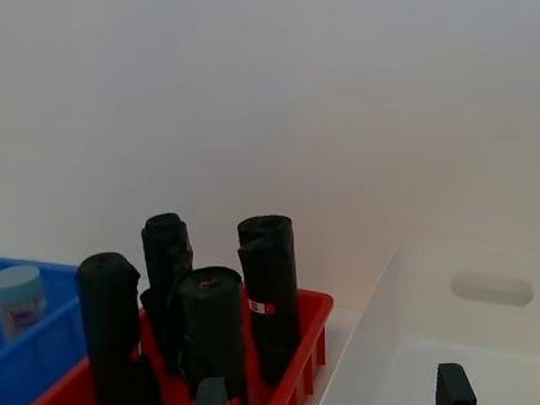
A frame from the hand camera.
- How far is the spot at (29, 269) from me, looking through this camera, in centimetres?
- 57.1cm
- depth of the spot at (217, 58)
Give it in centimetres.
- 57.4cm
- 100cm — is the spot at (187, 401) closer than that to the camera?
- yes
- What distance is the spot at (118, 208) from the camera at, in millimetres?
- 696mm
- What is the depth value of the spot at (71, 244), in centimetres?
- 75.1cm
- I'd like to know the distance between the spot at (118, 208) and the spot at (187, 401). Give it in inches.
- 12.1in
